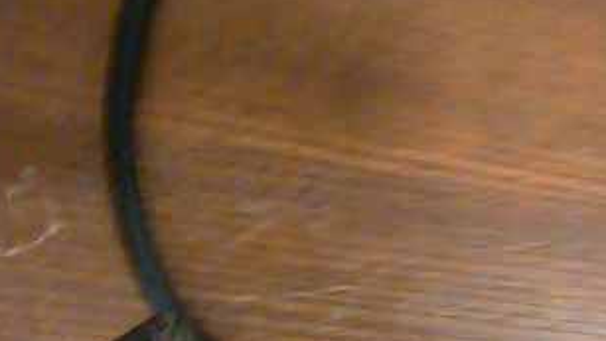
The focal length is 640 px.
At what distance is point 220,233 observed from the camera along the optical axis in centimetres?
14.0

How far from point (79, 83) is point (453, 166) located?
0.259 ft

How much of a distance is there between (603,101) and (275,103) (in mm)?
74

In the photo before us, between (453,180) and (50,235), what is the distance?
83 millimetres

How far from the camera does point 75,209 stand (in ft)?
0.461

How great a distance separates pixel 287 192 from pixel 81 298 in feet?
0.150

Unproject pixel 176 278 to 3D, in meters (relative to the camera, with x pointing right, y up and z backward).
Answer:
(-0.025, -0.022, -0.141)

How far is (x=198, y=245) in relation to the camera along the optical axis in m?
0.141

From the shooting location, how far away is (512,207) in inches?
5.47

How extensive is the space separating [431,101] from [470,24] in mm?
19

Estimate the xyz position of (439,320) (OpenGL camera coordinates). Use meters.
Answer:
(0.030, -0.033, -0.141)

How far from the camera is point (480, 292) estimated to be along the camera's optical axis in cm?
14.0

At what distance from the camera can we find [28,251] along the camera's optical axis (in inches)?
5.57

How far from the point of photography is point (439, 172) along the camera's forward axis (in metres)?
0.139

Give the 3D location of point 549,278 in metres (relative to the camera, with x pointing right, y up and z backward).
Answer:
(0.056, -0.025, -0.140)

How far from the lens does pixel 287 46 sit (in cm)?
13.7

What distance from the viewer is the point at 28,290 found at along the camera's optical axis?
14.2 centimetres
